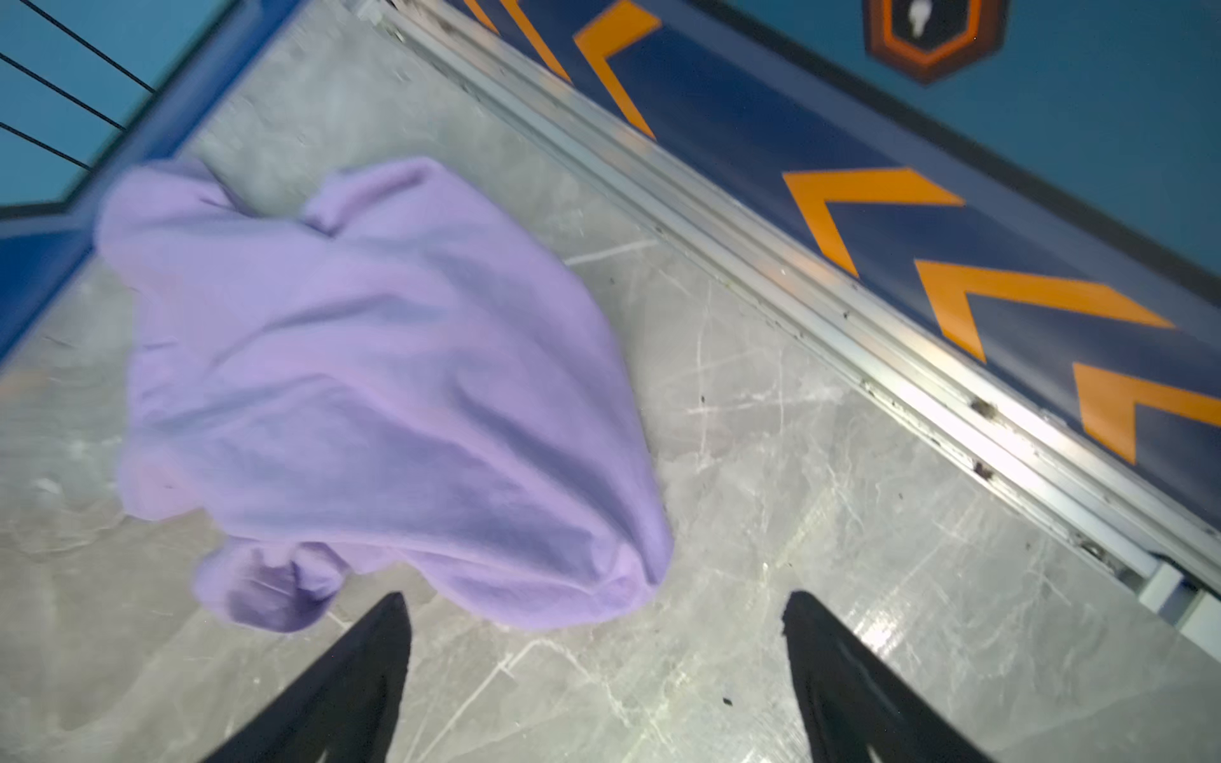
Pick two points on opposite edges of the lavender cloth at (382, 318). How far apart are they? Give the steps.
Real size ≈ 18.9 cm
Endpoints: (381, 165), (386, 565)
Apparent size = √((386 - 381)² + (565 - 165)²) = 400 px
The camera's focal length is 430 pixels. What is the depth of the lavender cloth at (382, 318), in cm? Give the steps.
Distance = focal length · real size / apparent size = 430 · 18.9 / 400 = 20.3 cm
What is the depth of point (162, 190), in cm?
28.0
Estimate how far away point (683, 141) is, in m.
0.292
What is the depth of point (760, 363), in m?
0.230
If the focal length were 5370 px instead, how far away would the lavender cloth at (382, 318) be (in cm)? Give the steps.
Distance = focal length · real size / apparent size = 5370 · 18.9 / 400 = 253.7 cm
